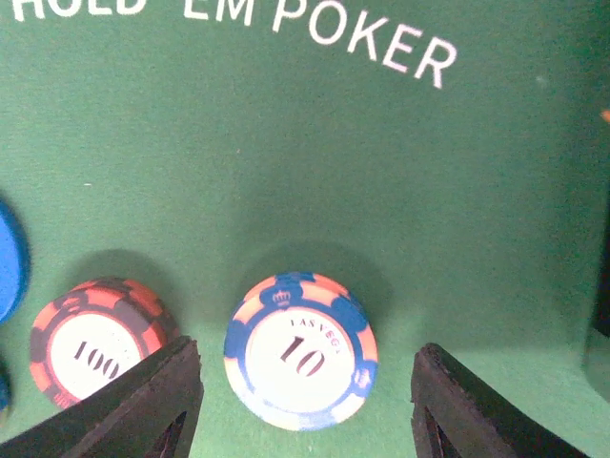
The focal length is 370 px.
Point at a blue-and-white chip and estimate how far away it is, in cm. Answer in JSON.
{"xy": [301, 347], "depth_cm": 9.5}
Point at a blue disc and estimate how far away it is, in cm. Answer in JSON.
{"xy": [13, 245], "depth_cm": 10.7}
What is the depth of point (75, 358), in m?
0.10
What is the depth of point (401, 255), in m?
0.10
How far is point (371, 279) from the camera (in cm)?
10.1
